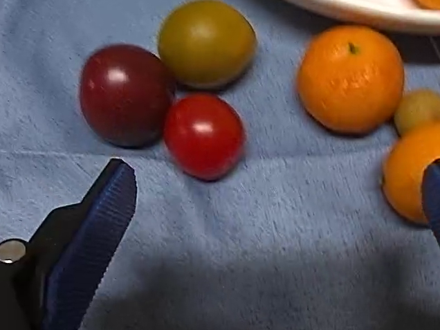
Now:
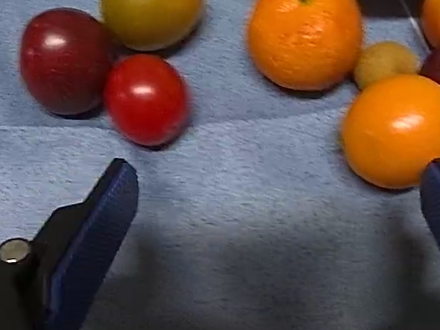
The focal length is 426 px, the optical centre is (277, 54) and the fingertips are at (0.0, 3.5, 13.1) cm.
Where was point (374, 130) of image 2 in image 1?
[411, 170]
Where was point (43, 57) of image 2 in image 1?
[106, 91]
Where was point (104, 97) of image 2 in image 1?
[163, 132]
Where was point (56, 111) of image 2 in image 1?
[114, 141]
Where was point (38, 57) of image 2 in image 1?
[100, 90]
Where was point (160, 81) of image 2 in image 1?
[219, 120]
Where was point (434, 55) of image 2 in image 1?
out of view
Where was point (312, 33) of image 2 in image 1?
[360, 81]
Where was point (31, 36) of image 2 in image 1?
[92, 69]
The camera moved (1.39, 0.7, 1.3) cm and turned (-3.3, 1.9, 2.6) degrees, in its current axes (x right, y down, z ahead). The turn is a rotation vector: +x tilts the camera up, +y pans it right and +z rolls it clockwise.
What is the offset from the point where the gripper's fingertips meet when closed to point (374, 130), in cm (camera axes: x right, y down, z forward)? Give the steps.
Same point in image 1: (411, 170)
Lens distortion: too large to triangulate
Depth by eye ≈ 12.4 cm
Right of the camera = (x - centre x) × depth / focal length = (374 - 277) × 12.4 / 426 = 2.8 cm
Down from the camera = (y - centre y) × depth / focal length = (130 - 54) × 12.4 / 426 = 2.2 cm
From the fingertips = (right, down, depth) - fingertips = (2.8, 2.2, 12.4) - (0.0, 3.5, 13.1) = (2.8, -1.3, -0.7) cm
Between the fingers? maybe
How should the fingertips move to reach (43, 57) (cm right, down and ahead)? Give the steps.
Same point in image 1: (106, 91)
Lens distortion: too large to triangulate
Depth by eye ≈ 12.8 cm
Right of the camera ≈ -7.9 cm
Down from the camera ≈ 0.1 cm
From the fingertips = (right, down, depth) - fingertips = (-7.9, 0.1, 12.8) - (0.0, 3.5, 13.1) = (-7.9, -3.4, -0.3) cm
Between the fingers? no
